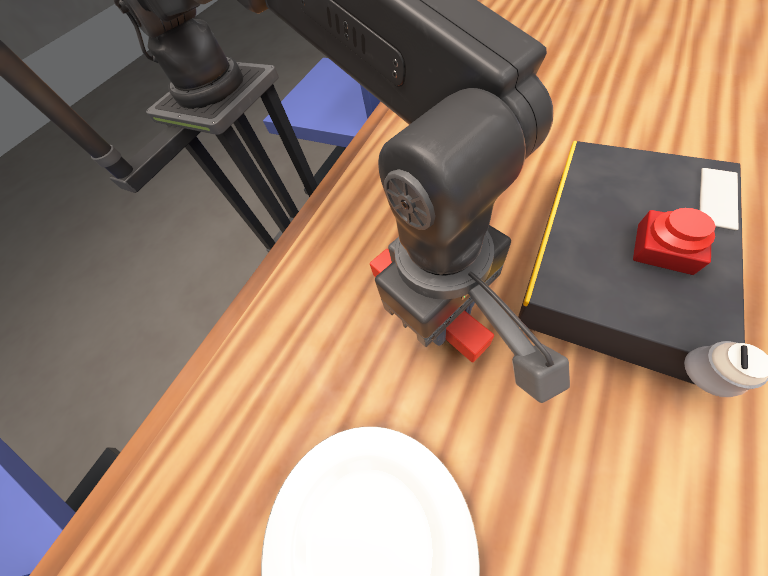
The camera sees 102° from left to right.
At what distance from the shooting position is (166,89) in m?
2.69

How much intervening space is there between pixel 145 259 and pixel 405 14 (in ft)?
6.66

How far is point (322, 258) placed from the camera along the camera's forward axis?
0.42 metres

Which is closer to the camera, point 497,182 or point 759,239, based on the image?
point 497,182

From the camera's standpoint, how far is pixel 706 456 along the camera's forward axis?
258 mm

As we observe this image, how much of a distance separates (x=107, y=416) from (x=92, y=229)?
126.2 cm

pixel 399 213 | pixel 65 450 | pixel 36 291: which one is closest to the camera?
pixel 399 213

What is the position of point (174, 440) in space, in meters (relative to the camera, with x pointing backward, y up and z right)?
(-0.333, -0.164, -0.225)

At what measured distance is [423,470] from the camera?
0.27 metres

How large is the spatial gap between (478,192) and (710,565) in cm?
32.7

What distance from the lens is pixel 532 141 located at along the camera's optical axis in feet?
0.52

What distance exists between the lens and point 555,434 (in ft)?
0.92

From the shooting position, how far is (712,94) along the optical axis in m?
0.46

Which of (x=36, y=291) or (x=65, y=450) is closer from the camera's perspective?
(x=65, y=450)

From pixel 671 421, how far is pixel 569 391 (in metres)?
0.08

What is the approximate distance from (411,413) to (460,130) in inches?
10.29

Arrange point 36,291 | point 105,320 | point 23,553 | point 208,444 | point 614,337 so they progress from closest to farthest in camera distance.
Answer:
point 614,337
point 208,444
point 23,553
point 105,320
point 36,291

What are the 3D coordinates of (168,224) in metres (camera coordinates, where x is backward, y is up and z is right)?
(-1.810, 0.372, -1.262)

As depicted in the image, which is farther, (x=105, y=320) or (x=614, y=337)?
(x=105, y=320)

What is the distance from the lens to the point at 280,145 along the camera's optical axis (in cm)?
202.3

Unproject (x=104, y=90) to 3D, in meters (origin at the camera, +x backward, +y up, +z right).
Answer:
(-2.883, 1.842, -2.606)

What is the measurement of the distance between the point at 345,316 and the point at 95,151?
488 millimetres

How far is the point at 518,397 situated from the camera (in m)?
0.30
